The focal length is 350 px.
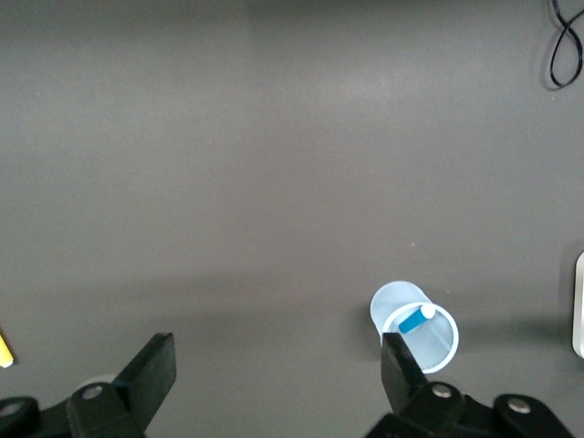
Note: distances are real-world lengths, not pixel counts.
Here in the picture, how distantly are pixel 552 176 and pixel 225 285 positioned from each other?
0.472m

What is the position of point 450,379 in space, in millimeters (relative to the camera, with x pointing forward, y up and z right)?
(522, -237, 232)

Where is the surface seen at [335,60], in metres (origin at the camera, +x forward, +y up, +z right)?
(0.454, 0.206, 0.053)

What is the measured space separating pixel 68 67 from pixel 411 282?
55.0cm

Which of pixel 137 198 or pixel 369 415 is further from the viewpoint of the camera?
pixel 369 415

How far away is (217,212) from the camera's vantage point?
49.0 cm

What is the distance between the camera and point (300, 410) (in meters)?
0.537

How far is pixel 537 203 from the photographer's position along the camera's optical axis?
47.7 cm

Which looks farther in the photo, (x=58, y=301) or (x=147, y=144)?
(x=58, y=301)

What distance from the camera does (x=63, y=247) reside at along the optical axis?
504 millimetres

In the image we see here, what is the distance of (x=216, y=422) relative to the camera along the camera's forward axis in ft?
1.786

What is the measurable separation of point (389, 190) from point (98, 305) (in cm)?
45.2

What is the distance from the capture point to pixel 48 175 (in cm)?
48.8

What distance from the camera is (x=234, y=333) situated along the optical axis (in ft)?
1.702

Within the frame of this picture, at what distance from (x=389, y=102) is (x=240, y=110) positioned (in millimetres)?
196

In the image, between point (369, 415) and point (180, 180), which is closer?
point (180, 180)

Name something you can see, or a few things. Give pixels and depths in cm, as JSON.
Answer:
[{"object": "blue marker", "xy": [416, 319], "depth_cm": 42.3}]

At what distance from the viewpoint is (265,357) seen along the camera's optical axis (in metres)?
0.524
